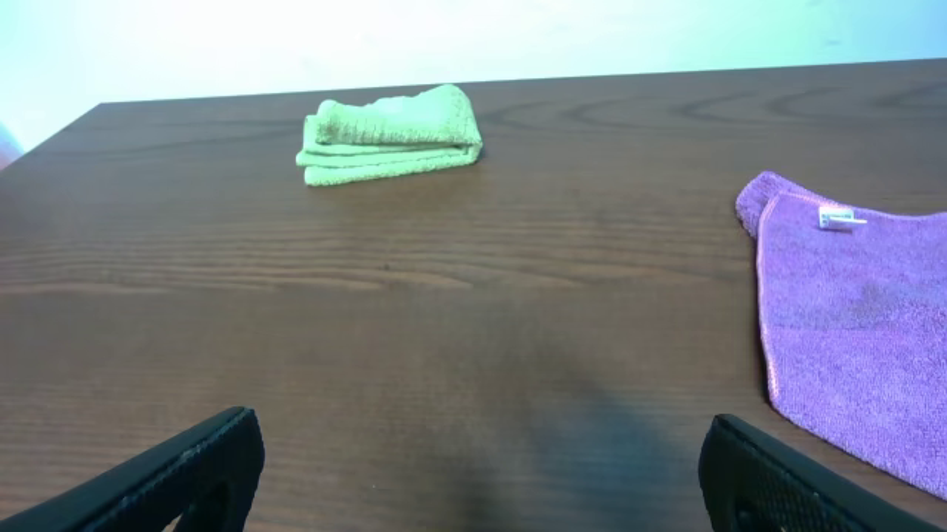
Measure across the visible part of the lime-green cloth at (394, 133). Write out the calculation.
True size ≈ 15.3 cm
Endpoints: (303, 146), (475, 123)
Apparent size = √((475 − 303)² + (146 − 123)²) = 174 px
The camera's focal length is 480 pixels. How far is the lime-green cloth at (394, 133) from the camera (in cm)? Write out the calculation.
Depth = focal length × true size / apparent size = 480 × 15.3 / 174 = 42.2 cm
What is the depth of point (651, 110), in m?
0.50
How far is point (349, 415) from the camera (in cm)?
25.8
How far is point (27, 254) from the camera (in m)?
0.39
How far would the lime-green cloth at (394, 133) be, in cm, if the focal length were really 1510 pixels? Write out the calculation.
Depth = focal length × true size / apparent size = 1510 × 15.3 / 174 = 132.8 cm
